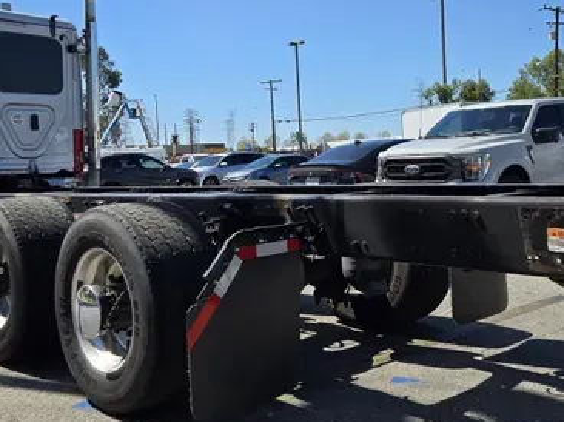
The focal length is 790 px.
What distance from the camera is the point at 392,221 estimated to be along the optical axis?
359 cm

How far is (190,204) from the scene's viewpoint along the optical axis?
447cm

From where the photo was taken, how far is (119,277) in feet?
14.1

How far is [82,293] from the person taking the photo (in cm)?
438

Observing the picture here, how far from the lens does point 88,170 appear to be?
8161mm

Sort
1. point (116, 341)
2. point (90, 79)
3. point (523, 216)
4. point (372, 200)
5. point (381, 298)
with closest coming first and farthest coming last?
point (523, 216), point (372, 200), point (116, 341), point (381, 298), point (90, 79)

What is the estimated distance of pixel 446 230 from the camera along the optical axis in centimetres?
336

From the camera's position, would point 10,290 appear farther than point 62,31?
No

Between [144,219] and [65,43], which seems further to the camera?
[65,43]

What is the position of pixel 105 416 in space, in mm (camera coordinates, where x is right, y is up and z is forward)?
(-928, -1078, 4220)

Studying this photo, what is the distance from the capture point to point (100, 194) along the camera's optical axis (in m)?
5.23

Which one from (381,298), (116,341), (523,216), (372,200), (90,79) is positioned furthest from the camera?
(90,79)

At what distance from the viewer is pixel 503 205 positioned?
10.2 ft

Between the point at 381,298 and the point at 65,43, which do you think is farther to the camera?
the point at 65,43

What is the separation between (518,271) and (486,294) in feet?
5.58

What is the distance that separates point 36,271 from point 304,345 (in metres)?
1.89

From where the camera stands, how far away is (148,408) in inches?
162

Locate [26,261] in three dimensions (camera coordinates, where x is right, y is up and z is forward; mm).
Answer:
(-1595, -311, 4944)

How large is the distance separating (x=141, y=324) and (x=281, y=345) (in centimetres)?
68

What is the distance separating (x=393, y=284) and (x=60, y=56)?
194 inches

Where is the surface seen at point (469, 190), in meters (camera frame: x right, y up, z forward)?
(1.09, 0.12, 4.60)

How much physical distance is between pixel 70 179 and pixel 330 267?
4832mm

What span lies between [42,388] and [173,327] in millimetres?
1458
